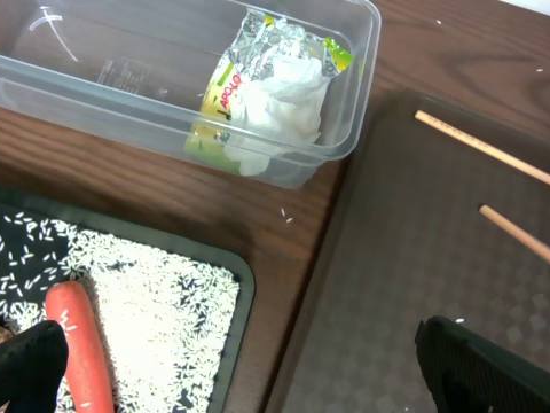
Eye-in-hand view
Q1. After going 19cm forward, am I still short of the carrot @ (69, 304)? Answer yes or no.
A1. no

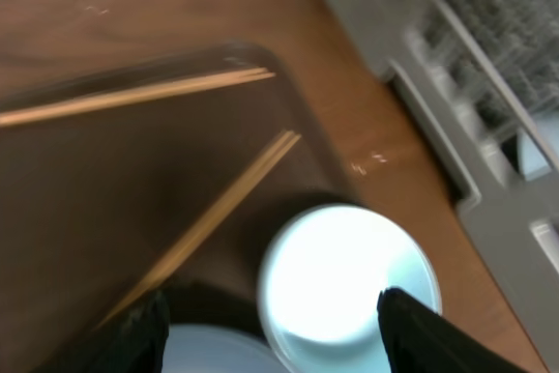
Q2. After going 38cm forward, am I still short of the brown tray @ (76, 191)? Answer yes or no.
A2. no

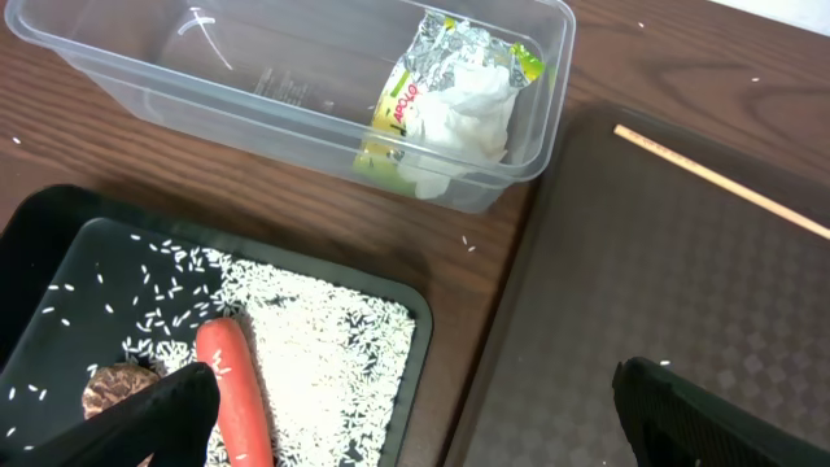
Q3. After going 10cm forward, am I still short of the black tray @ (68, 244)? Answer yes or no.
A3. yes

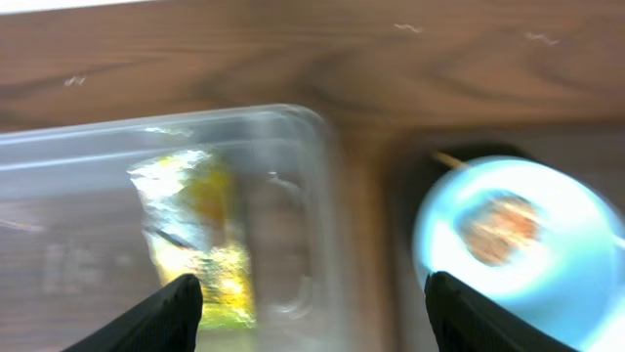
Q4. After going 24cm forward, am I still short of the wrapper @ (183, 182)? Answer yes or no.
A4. no

